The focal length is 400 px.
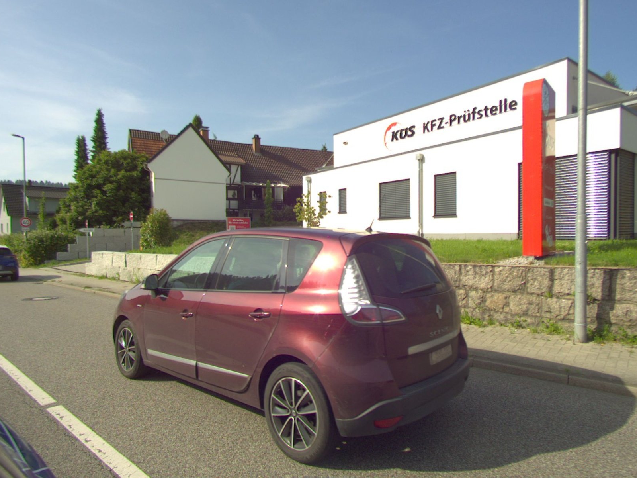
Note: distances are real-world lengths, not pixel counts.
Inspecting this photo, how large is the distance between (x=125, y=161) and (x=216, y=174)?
6.89 meters

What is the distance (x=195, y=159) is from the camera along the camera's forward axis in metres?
32.1

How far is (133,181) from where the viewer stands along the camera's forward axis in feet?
99.3

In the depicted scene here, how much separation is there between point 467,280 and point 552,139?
411 inches

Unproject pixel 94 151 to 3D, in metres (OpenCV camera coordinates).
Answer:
(-26.85, -10.14, 47.86)

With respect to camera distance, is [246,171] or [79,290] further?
[246,171]

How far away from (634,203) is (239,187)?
98.1ft

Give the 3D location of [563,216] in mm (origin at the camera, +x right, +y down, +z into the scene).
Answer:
(6525, -586, 10507)

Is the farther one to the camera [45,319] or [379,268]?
[45,319]

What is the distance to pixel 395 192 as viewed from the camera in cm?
1543

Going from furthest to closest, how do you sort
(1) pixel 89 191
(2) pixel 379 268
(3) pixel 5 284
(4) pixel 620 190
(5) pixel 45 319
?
(1) pixel 89 191 → (3) pixel 5 284 → (4) pixel 620 190 → (5) pixel 45 319 → (2) pixel 379 268

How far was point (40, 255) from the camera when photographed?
25392mm

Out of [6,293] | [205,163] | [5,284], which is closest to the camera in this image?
[6,293]

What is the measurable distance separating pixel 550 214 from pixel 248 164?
3331cm

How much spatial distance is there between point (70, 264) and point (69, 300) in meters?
16.0

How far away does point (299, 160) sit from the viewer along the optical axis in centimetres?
4435

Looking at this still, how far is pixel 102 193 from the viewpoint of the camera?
30.0 meters

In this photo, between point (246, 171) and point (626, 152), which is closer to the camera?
point (626, 152)

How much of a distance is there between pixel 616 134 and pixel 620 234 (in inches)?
94.3

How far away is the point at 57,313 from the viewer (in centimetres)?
933

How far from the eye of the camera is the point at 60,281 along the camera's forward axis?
17.5 metres

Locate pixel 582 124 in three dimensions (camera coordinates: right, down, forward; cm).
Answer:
(347, -147, 517)

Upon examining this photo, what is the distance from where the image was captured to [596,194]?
9889mm
